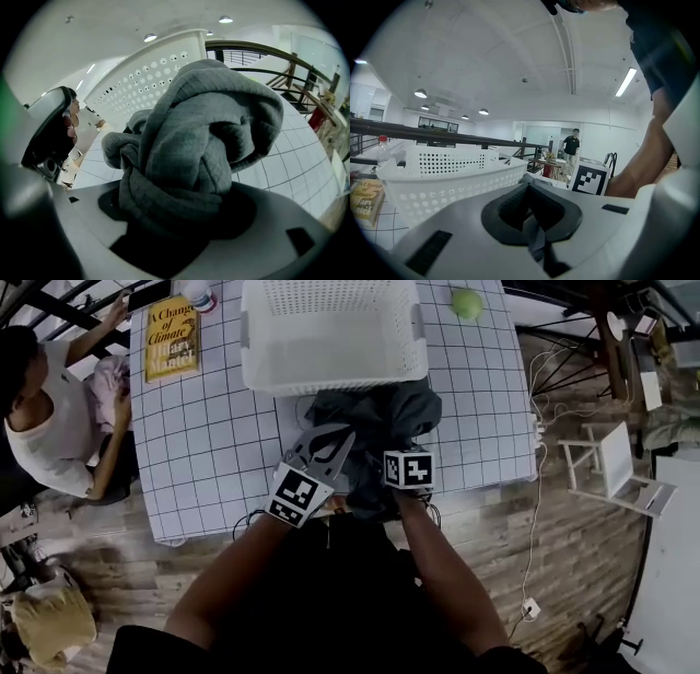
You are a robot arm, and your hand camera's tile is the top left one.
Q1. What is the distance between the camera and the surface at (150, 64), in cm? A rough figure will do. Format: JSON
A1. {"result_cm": 26}

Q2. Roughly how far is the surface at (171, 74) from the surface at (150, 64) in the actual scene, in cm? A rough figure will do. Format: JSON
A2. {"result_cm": 10}

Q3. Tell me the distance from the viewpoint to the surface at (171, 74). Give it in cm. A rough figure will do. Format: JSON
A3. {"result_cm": 29}

